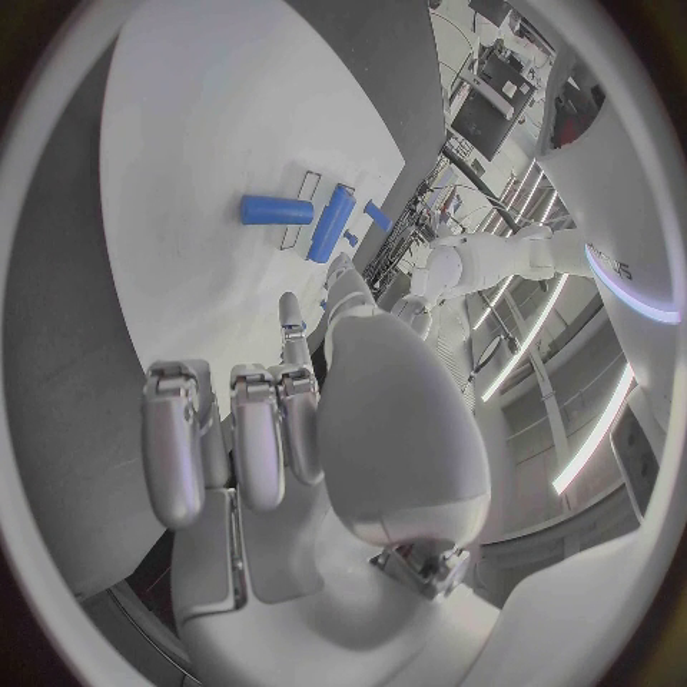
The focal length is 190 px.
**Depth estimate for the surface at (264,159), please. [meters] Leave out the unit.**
0.091

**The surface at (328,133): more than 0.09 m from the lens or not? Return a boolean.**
True

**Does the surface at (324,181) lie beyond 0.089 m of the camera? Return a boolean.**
True

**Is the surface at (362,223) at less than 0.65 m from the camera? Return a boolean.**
True

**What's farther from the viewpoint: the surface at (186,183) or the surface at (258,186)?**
surface at (258,186)

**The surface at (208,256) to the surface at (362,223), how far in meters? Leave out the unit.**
0.262

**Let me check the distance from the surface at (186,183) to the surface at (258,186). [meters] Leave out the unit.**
0.048

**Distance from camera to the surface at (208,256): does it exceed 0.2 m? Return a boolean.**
False

